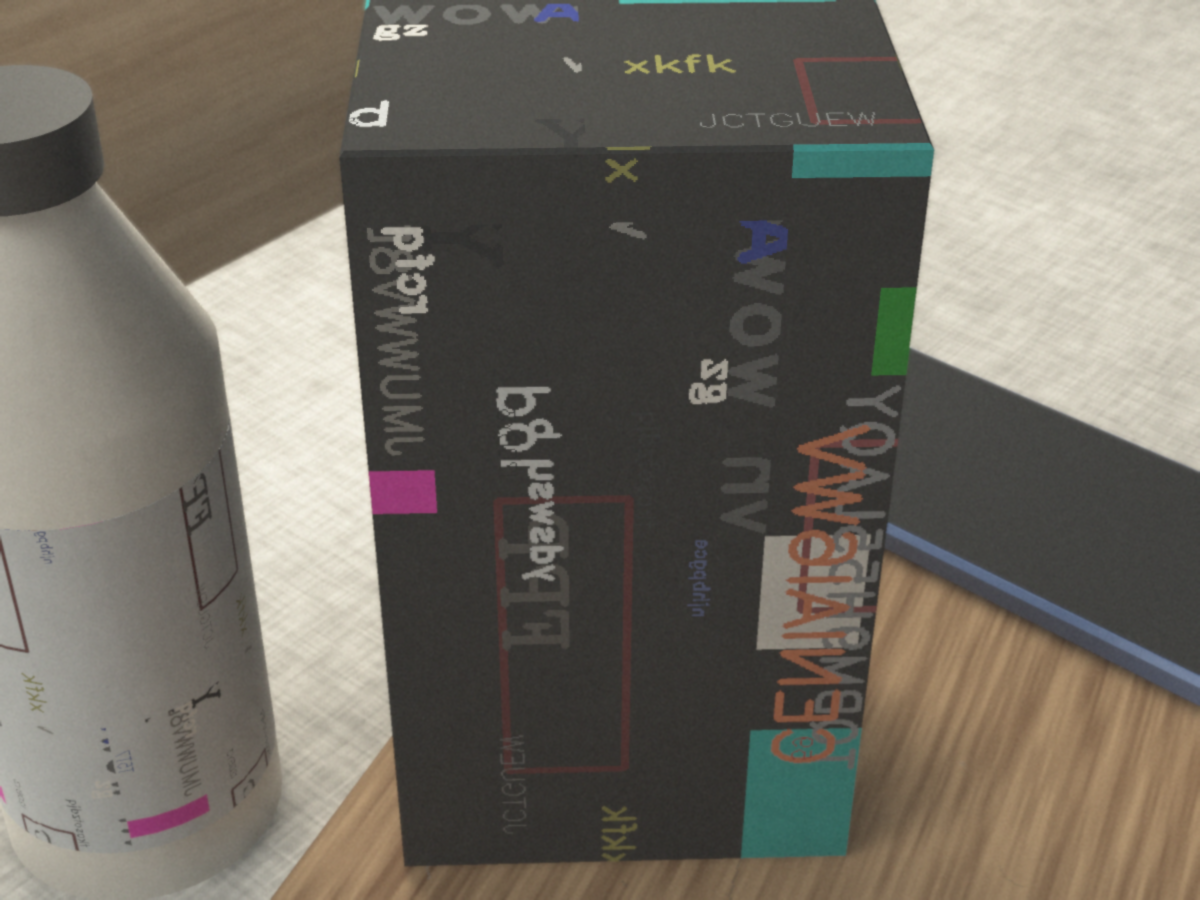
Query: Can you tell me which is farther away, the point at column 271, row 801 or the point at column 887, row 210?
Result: The point at column 271, row 801 is further away.
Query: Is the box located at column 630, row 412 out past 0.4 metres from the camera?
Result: No
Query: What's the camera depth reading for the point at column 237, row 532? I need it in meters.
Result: I'd say 0.35 metres.
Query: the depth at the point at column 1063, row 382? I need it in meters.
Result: It's roughly 0.53 metres from the lens.
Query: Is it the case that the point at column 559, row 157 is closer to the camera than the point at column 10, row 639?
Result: Yes
